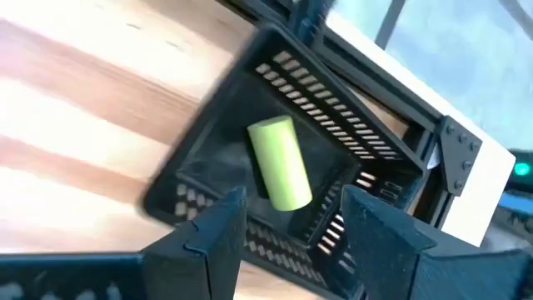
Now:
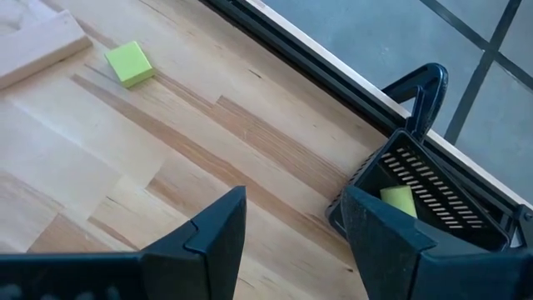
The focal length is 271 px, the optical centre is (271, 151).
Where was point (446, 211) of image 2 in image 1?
[354, 140]
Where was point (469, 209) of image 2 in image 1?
[380, 139]
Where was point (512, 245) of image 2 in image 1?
[428, 167]
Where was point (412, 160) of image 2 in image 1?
[299, 74]
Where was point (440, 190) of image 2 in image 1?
[343, 116]
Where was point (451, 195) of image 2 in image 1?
[358, 122]
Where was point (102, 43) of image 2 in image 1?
out of view
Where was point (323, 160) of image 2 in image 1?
[162, 87]
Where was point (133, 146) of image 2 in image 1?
out of view
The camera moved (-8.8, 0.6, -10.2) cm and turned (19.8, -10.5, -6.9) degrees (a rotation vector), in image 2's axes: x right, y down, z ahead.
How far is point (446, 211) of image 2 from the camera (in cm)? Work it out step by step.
In image 1: (354, 140)
Lens distortion: small
Without the rotation = (354, 140) rotated by (-19.8, 10.5, 6.9) degrees = (414, 255)
Disparity in y = 255 - 211 = 44 px
Pixels from centre = 255 - 151 = 104 px
Depth = (focal length × move down - pixels from centre × move ahead) / disparity = (271 × 0.6 - 104 × (-10.2)) / 44 = (162.6 - (-1060.8)) / 44 = 1223.4 / 44 = 27.8 cm
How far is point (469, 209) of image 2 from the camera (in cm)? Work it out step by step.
In image 1: (380, 139)
Lens distortion: small
Without the rotation = (380, 139) rotated by (-19.8, 10.5, 6.9) degrees = (447, 258)
Disparity in y = 258 - 209 = 49 px
Pixels from centre = 258 - 151 = 107 px
Depth = (focal length × move down - pixels from centre × move ahead) / disparity = (271 × 0.6 - 107 × (-10.2)) / 49 = (162.6 - (-1091.4)) / 49 = 1254 / 49 = 25.6 cm
